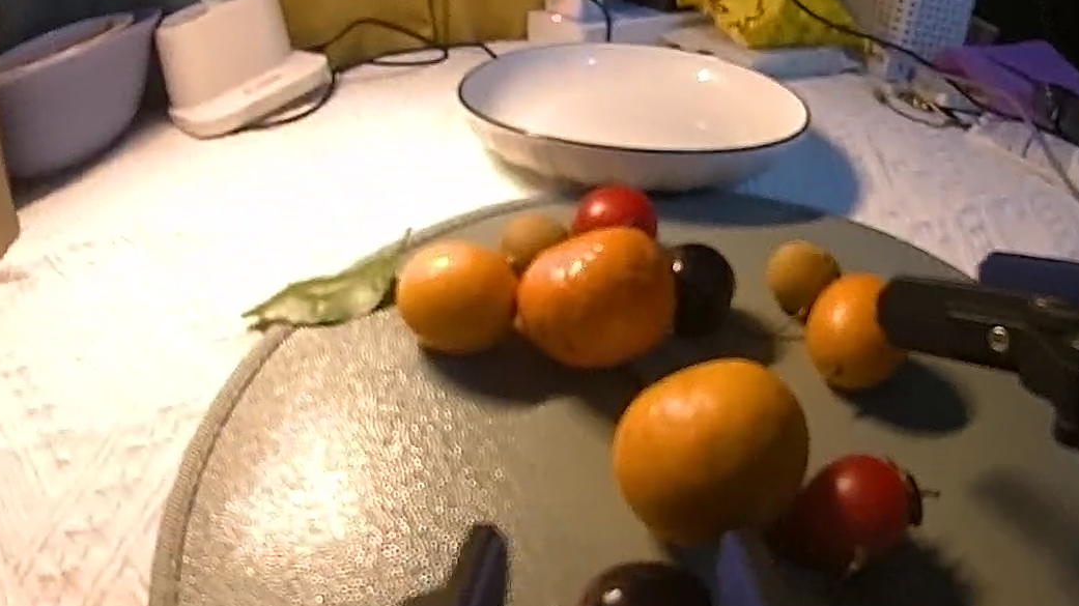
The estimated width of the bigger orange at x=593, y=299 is 4.1 centimeters.
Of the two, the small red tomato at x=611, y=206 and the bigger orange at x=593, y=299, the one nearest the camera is the bigger orange.
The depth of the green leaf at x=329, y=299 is 19.8 centimeters.
